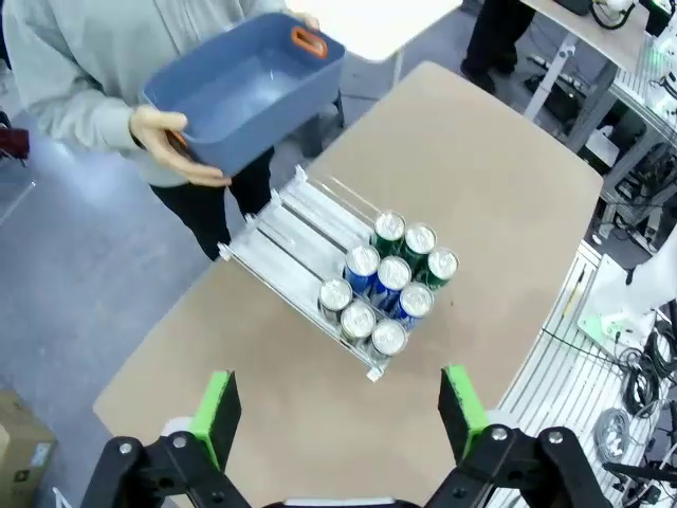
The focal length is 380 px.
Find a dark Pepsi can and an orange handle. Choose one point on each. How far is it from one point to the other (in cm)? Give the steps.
Dark Pepsi can: at (363, 258), depth: about 58.2 cm
Orange handle: at (304, 39), depth: about 56.4 cm
Gap across the image: about 37.8 cm
Depth gap = 58.2 - 56.4 = 1.8 cm
Straight-line distance = sqrt(gap across the image^2 + depth gap^2) = sqrt(37.8^2 + 1.8^2) = 37.8 cm
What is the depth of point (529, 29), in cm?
249.0
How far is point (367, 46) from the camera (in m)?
0.977
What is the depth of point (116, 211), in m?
1.746
